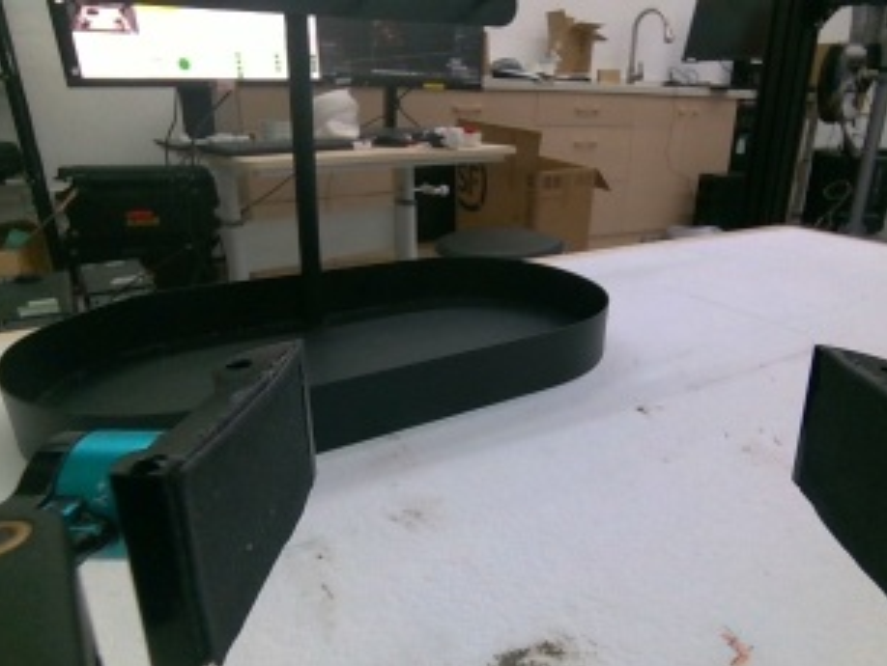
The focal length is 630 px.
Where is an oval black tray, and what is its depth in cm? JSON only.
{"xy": [439, 337], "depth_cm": 37.8}
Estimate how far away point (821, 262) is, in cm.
57.8
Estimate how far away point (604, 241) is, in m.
3.25
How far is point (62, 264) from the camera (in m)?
2.42
